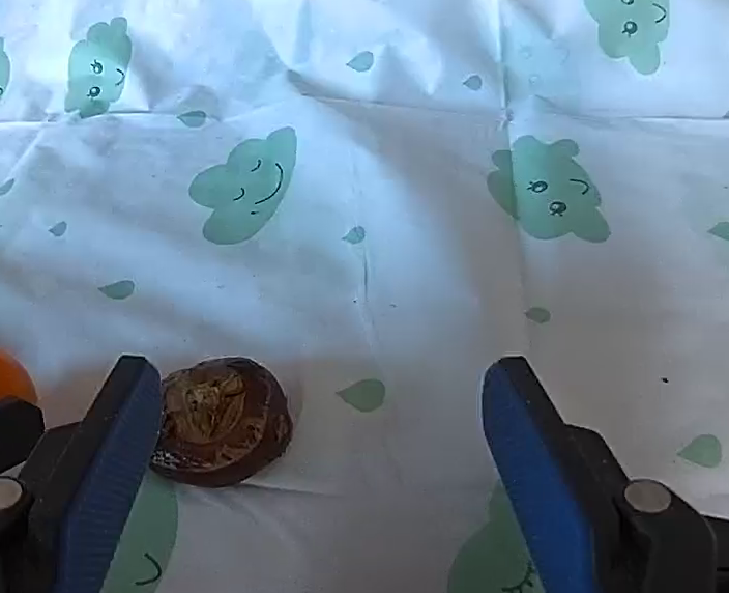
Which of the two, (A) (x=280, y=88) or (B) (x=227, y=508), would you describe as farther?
(A) (x=280, y=88)

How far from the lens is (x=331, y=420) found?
18.3cm

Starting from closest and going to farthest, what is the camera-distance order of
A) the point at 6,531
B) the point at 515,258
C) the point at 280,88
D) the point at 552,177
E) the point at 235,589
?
the point at 6,531, the point at 235,589, the point at 515,258, the point at 552,177, the point at 280,88

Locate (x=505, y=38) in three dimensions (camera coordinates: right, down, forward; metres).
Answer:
(0.069, -0.119, 0.277)

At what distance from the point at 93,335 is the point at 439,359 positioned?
117 mm

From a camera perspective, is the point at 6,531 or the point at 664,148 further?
the point at 664,148

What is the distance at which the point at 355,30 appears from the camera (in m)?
0.287

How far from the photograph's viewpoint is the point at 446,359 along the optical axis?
0.622 ft

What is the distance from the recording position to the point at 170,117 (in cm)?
29.3

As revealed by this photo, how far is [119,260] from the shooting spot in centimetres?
23.1

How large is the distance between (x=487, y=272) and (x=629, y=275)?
0.052 meters

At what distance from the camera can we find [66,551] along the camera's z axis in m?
0.069

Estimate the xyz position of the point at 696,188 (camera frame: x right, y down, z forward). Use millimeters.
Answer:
(137, -40, 234)

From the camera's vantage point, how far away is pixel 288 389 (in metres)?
0.190

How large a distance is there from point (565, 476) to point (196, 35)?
11.68 inches

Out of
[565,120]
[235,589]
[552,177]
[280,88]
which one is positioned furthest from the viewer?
[280,88]

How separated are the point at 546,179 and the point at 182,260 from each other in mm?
144

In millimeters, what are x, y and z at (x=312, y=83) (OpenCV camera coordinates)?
(-25, -103, 295)

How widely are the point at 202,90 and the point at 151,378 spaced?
228mm

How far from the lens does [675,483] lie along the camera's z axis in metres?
0.156

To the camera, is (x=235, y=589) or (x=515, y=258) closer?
(x=235, y=589)

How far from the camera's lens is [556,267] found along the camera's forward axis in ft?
0.692

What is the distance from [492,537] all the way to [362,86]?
21.5 cm
